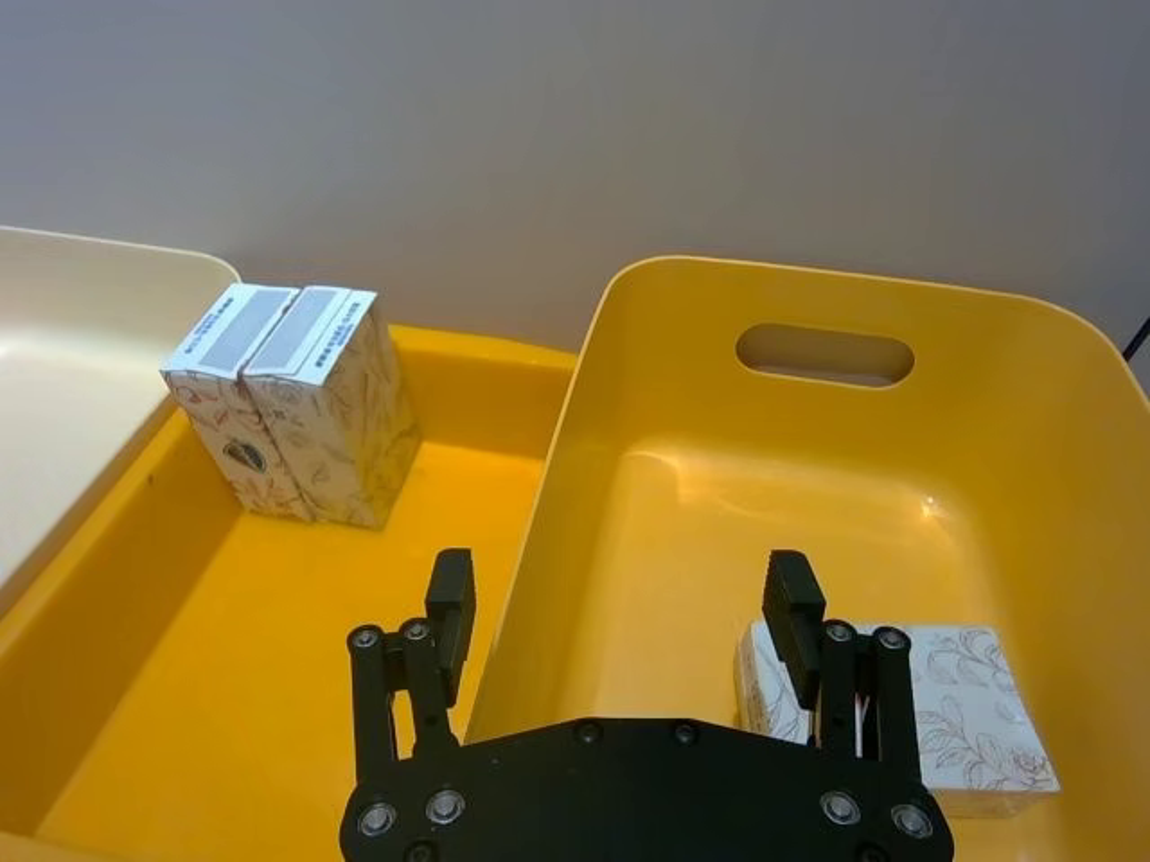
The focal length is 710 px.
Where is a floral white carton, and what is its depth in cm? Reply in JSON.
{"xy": [326, 381], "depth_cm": 27.4}
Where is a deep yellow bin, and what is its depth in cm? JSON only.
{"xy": [967, 489], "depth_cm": 34.7}
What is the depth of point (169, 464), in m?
0.296
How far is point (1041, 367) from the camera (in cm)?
29.8
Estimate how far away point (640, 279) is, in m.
0.310
